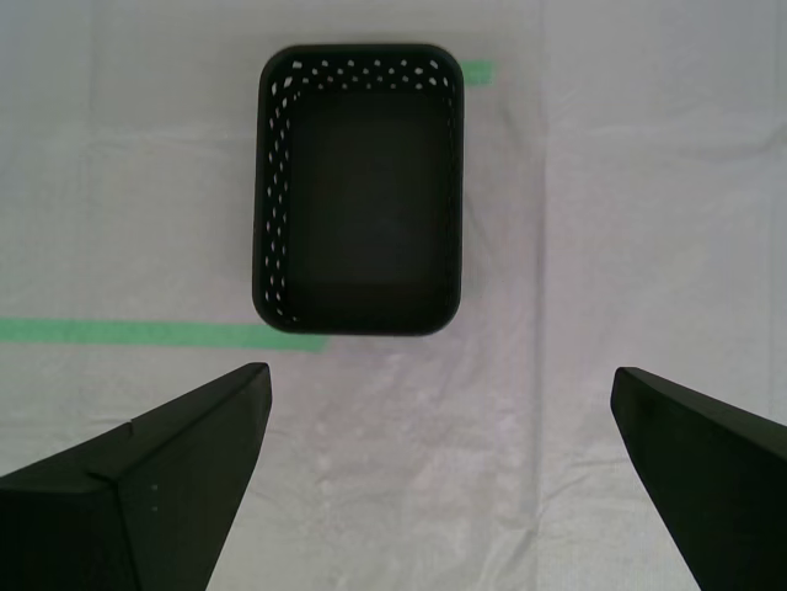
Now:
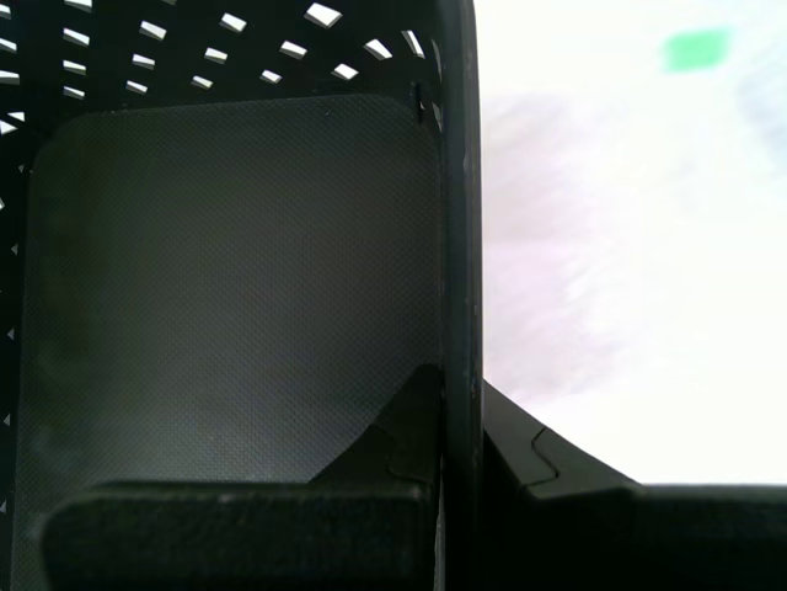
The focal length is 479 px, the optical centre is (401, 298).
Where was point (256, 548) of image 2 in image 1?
on the gripper
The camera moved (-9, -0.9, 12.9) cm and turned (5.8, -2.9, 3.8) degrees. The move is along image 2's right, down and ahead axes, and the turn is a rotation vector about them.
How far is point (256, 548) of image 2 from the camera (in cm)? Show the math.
Same point in image 1: it moves with the camera, so can't triangulate
Depth: about 3.6 cm
